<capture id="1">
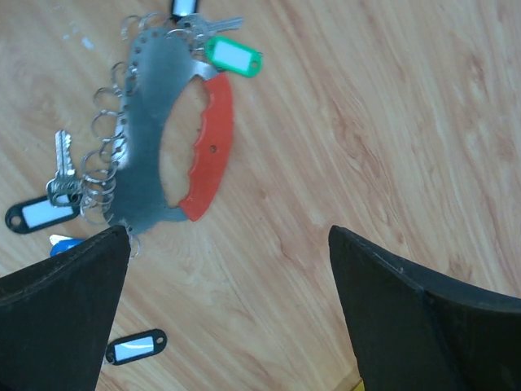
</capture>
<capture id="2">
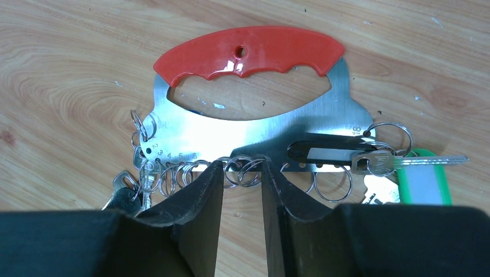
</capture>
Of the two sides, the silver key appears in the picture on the right.
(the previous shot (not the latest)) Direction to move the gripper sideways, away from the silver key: right.
